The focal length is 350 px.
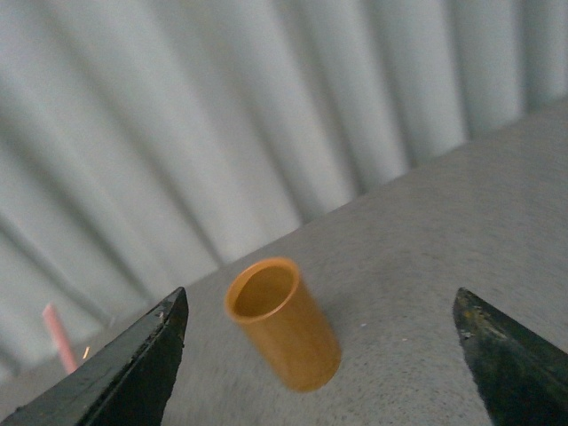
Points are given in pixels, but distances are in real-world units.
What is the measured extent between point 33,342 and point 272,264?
0.551 metres

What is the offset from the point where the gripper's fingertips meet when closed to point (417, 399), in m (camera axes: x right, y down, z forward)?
(0.119, 0.151, 0.233)

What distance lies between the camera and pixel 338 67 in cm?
57.8

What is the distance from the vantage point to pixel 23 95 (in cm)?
44.9

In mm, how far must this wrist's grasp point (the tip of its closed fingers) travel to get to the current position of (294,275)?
255

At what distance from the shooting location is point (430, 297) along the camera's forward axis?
1.369 ft

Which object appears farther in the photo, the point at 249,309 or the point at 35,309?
the point at 35,309

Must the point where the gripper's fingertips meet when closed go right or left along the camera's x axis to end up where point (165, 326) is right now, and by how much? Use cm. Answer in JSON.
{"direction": "left", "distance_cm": 3.6}

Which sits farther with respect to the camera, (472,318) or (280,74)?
(280,74)

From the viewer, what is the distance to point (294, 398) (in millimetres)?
379

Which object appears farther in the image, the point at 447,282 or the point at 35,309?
the point at 35,309

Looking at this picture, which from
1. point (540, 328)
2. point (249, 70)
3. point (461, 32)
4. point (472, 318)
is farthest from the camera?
point (461, 32)

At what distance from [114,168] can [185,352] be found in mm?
284

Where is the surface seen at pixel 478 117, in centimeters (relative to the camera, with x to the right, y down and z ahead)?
(36.9, -19.0, 66.7)

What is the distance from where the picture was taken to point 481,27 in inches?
22.62

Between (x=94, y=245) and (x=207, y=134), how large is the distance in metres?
0.259

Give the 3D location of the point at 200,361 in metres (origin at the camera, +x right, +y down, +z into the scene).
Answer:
(-0.113, 0.193, 0.469)

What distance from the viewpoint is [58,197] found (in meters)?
0.527

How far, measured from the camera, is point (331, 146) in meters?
0.598

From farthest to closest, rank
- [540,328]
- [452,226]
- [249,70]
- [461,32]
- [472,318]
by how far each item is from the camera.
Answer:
1. [461,32]
2. [249,70]
3. [452,226]
4. [540,328]
5. [472,318]

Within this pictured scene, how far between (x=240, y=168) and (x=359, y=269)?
245 mm

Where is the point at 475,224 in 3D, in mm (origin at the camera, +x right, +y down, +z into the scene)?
(264, 9, 487)

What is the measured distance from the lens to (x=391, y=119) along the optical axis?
60.8cm

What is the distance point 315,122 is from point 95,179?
34.6 cm

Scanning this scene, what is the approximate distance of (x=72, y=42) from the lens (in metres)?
0.441

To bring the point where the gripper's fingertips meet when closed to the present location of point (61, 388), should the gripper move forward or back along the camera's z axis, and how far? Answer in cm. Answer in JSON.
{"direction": "back", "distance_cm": 3.6}

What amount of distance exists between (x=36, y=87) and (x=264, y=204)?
0.356 m
